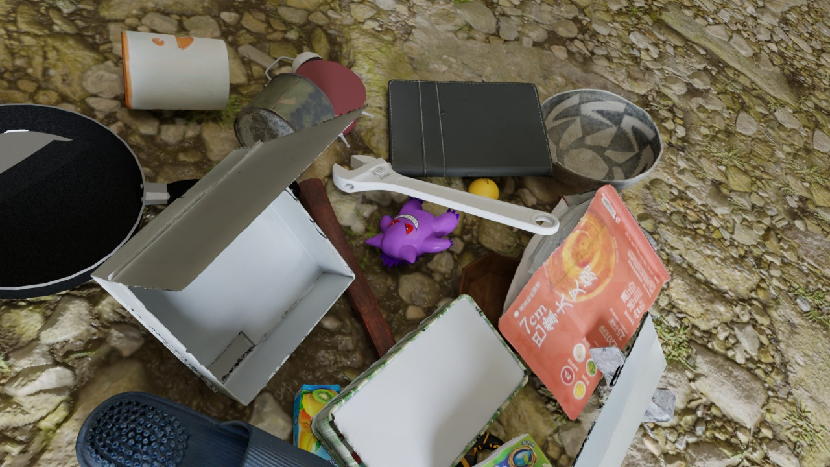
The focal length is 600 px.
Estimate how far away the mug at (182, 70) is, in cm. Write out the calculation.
Edge pixels: (123, 70), (229, 70)
Physical size ≈ 11.8 cm
Size in pixels = 229 - 123 = 106 px
Distance from the camera = focal length * physical size / size in pixels = 600 * 11.8 / 106 = 66.8 cm
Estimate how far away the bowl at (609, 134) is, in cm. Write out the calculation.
Edge pixels: (548, 140), (662, 140)
Physical size ≈ 16.2 cm
Size in pixels = 662 - 548 = 114 px
Distance from the camera = focal length * physical size / size in pixels = 600 * 16.2 / 114 = 85.3 cm
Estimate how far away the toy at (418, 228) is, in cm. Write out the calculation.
Edge pixels: (384, 265), (458, 213)
Physical size ≈ 10.4 cm
Size in pixels = sqrt((458 - 384)^2 + (265 - 213)^2) = 90 px
Distance from the camera = focal length * physical size / size in pixels = 600 * 10.4 / 90 = 69.3 cm
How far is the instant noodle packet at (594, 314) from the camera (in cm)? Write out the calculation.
Edge pixels: (608, 186), (571, 418)
Physical size ≈ 26.9 cm
Size in pixels = sqrt((608 - 571)^2 + (418 - 186)^2) = 235 px
Distance from the camera = focal length * physical size / size in pixels = 600 * 26.9 / 235 = 68.7 cm
